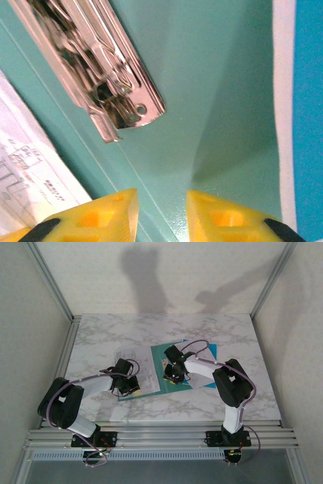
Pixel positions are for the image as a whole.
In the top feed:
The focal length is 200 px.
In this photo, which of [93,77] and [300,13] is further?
[93,77]

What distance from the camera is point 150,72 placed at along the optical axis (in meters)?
0.08

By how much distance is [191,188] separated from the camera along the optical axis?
95 mm

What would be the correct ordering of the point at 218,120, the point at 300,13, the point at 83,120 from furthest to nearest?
1. the point at 83,120
2. the point at 218,120
3. the point at 300,13

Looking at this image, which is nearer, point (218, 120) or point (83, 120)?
point (218, 120)

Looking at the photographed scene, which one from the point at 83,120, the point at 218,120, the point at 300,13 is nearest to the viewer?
the point at 300,13

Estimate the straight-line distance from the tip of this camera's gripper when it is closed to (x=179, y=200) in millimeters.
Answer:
12

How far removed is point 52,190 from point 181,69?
0.12 metres

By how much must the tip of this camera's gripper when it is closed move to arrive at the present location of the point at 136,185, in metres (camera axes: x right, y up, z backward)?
(-0.014, 0.002, -0.014)

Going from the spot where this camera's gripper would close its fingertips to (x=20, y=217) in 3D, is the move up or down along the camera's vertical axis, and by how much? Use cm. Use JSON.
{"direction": "down", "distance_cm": 4.9}

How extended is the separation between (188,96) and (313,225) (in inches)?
2.93

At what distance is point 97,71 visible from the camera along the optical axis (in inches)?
3.12

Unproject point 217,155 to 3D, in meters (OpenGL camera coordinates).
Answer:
(0.023, -0.013, -0.082)

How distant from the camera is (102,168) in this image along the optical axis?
11.1cm

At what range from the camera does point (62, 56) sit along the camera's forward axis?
0.08 m

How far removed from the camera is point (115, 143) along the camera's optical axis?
0.325 feet

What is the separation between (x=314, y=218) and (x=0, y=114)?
0.17 meters

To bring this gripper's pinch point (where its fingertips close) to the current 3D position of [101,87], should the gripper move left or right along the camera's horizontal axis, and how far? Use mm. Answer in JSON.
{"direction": "left", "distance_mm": 26}

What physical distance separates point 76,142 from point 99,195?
38mm

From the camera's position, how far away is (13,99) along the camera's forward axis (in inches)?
4.29

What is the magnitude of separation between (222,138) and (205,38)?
0.04m

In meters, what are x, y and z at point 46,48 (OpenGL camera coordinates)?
(-0.047, 0.030, -0.080)

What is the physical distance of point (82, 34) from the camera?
73mm

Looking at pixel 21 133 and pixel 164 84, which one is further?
pixel 21 133

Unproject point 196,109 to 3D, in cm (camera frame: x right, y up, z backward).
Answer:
(1.3, 0.5, -7.6)

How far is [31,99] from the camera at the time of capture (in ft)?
0.35

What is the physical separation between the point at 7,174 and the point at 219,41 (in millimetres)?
171
